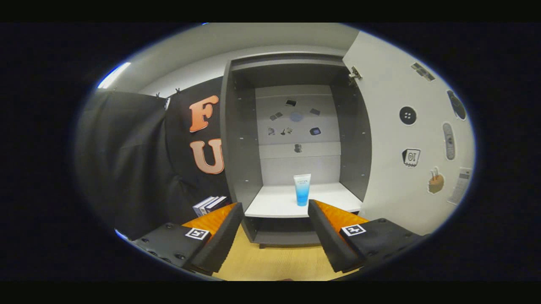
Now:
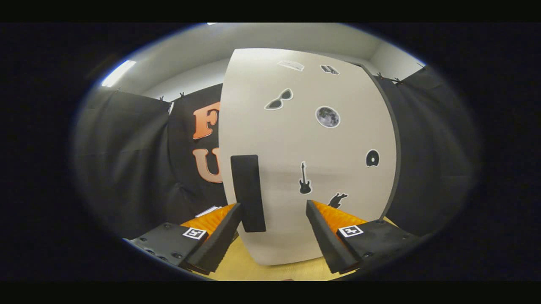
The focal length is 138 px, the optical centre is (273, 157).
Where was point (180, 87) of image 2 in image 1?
[175, 83]
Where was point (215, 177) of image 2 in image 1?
[212, 168]
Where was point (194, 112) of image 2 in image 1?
[190, 106]
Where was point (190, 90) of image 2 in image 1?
[186, 86]
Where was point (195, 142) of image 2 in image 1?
[192, 134]
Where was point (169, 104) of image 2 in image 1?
[165, 99]
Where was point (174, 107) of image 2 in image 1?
[170, 102]
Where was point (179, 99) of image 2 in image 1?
[175, 95]
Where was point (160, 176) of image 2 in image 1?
[159, 170]
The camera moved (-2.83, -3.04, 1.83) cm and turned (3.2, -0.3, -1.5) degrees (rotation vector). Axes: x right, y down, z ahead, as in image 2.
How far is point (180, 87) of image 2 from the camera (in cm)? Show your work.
Match in image 1: (175, 83)
Lens distortion: too large to triangulate
Depth by eye: about 120.3 cm
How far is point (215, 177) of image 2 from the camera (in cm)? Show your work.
Match in image 1: (212, 168)
Lens distortion: small
Without the rotation = (212, 168) rotated by (-3.2, 0.3, 1.5) degrees = (212, 174)
Disparity in x = 212 - 215 = -3 px, too small to triangulate
Depth by eye: about 90.5 cm
